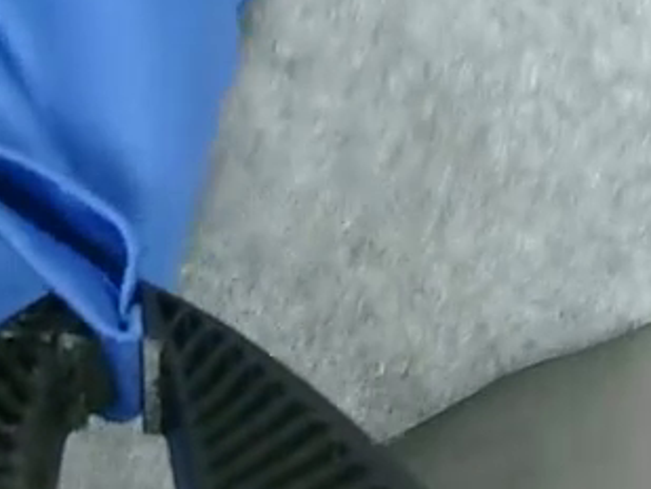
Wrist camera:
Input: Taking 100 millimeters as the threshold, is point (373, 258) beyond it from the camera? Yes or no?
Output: yes
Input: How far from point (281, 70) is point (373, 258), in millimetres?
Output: 54 millimeters
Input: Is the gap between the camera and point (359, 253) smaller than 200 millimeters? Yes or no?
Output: no
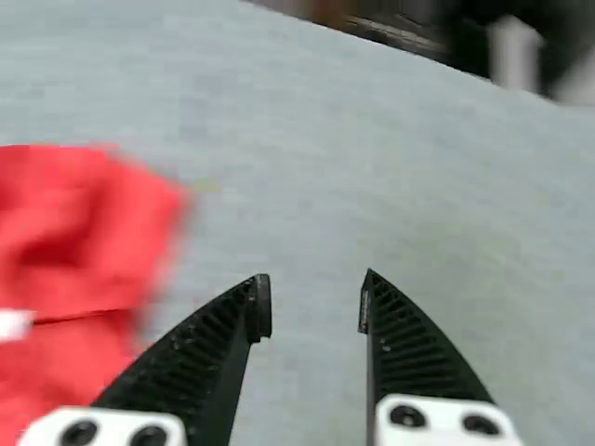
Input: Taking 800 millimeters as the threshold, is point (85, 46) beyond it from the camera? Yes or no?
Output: no
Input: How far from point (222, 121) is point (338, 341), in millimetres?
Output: 182 millimeters
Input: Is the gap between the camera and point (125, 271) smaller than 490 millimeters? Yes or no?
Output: yes
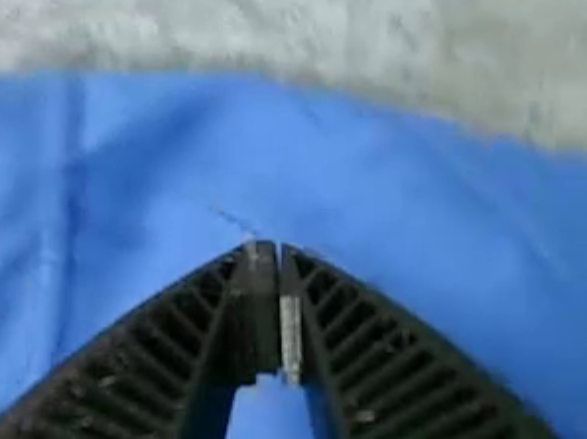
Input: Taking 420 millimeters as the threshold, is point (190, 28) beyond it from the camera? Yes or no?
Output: no
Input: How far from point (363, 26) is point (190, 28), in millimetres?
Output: 35 millimeters
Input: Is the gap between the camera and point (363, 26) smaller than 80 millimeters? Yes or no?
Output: no
